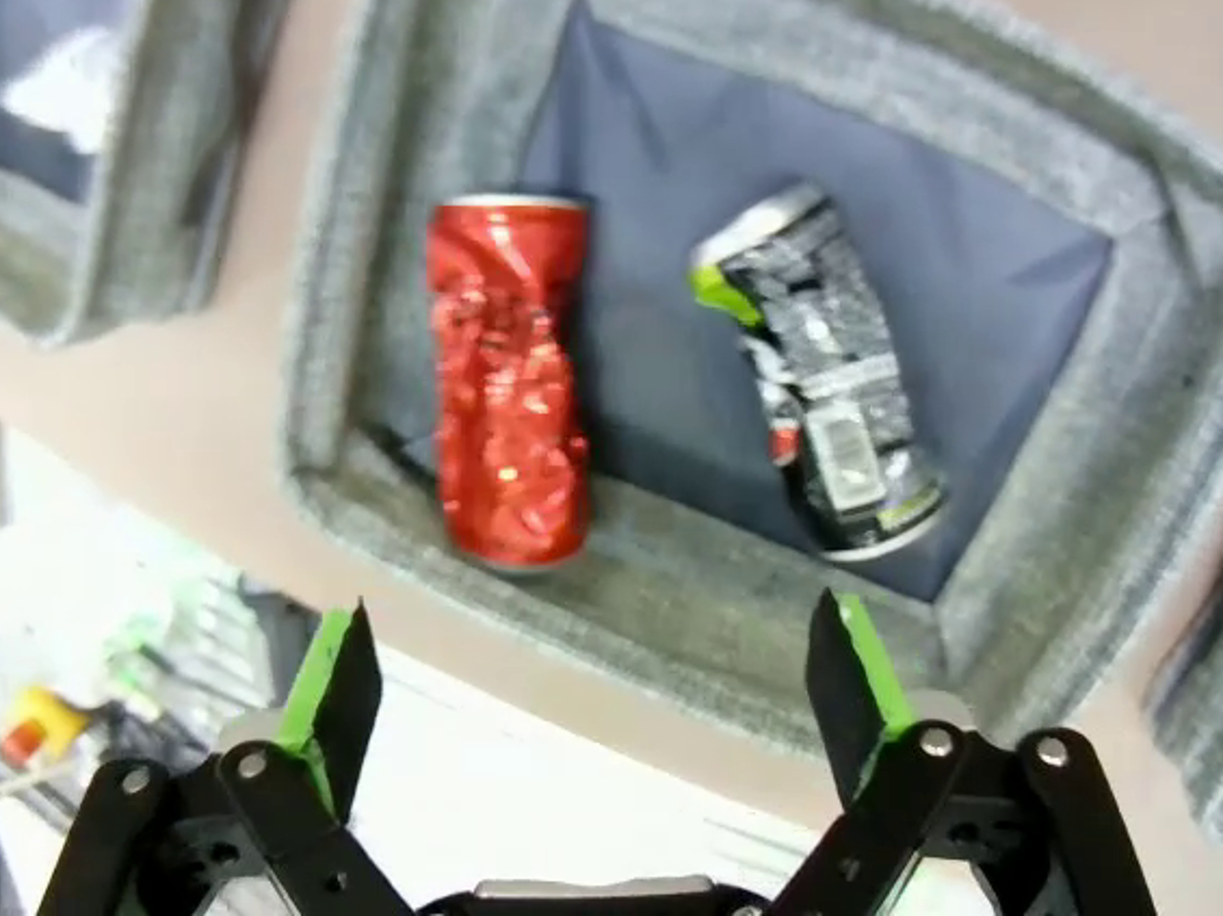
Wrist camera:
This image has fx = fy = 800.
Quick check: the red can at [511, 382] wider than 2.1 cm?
Yes.
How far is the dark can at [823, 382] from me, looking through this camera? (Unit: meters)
0.229 m.
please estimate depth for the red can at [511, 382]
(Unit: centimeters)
25.5 cm.
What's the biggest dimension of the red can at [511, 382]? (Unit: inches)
4.8 in.
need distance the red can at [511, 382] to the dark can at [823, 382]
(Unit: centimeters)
9.8 cm.
